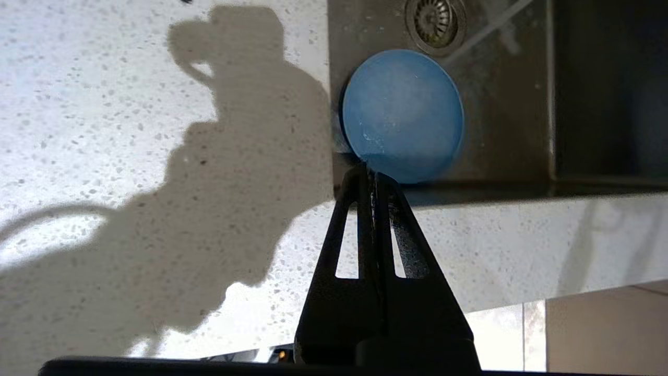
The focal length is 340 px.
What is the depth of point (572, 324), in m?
1.289
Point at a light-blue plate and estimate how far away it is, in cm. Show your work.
Position in the image: (403, 115)
Endpoints: (346, 85), (461, 143)
Span in the image = √((461 − 346)² + (143 − 85)²) = 129 px
Physical span ≈ 20.2 cm
Depth = focal length × physical span / span in the image = 340 × 20.2 / 129 = 53.2 cm
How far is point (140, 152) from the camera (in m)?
0.226
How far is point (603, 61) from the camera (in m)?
0.529
